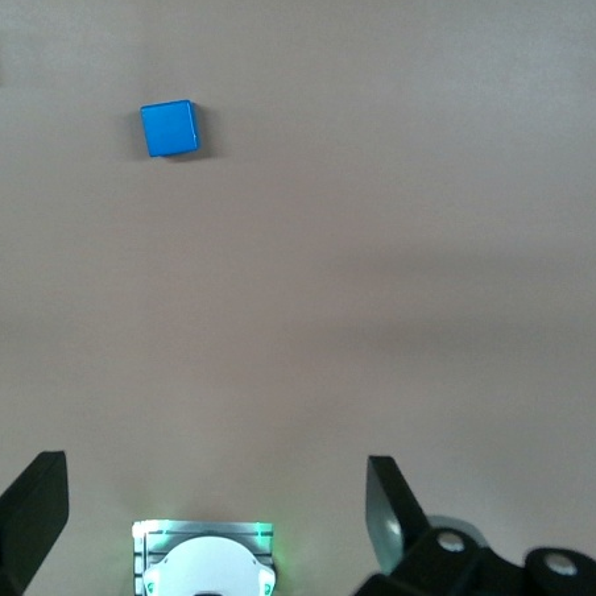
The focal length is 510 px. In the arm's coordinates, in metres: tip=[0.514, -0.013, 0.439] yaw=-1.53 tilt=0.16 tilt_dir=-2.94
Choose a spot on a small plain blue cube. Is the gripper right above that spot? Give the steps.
Small plain blue cube: pixel (169, 121)
Spot straight below the gripper: (232, 230)
Offset right in the picture ≈ -0.060 m
Offset up in the picture ≈ 0.119 m
Picture right, in the arm's axes = (cos(yaw), sin(yaw)) = (cos(-1.53), sin(-1.53)) = (0.041, -0.999)
Picture up, in the arm's axes = (-sin(yaw), cos(yaw)) = (0.999, 0.041)
Move = offset right × picture right + offset up × picture up = -0.060 × (0.041, -0.999) + 0.119 × (0.999, 0.041) = (0.116, 0.065) m
Target = tip + move = (0.514, -0.013) + (0.116, 0.065) = (0.630, 0.052) m
Length of the move = √(0.116² + 0.065²) = 0.133 m
Lined up (within 0.02 m)? 0.133 ≥ 0.02, so no
